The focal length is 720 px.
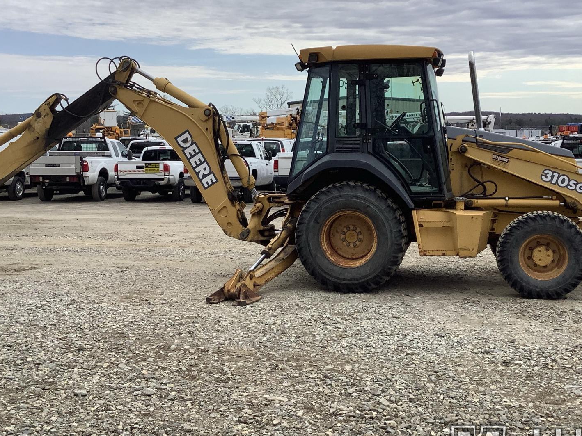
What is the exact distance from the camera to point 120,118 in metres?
49.9

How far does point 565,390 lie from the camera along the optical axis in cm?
508

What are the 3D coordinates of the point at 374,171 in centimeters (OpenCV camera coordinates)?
(93, -51, 792)

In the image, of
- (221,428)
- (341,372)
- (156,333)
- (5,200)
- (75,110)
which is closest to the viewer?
(221,428)

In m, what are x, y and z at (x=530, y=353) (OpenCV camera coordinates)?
(1.97, 1.12, 5.89)

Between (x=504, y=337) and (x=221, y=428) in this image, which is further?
(x=504, y=337)

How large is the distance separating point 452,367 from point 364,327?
50.0 inches

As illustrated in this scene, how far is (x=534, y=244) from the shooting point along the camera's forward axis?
25.6ft

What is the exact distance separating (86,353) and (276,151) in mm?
19608

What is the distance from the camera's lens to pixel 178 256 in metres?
11.3

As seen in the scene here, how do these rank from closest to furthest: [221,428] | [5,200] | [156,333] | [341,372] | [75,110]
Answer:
[221,428]
[341,372]
[156,333]
[75,110]
[5,200]

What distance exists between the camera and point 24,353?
5985mm

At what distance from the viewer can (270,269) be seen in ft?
26.8

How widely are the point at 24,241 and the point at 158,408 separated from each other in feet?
29.2

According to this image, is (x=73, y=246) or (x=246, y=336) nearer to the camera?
(x=246, y=336)

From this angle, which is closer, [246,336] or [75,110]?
[246,336]

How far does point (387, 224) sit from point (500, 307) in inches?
58.2

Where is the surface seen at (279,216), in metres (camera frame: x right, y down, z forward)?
(-0.14, -0.02, 9.05)

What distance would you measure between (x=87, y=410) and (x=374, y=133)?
4581mm

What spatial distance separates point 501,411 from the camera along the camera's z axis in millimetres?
4706

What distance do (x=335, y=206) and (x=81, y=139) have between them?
16.1m

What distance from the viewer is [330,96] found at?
8.18 m

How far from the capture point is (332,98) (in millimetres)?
8168
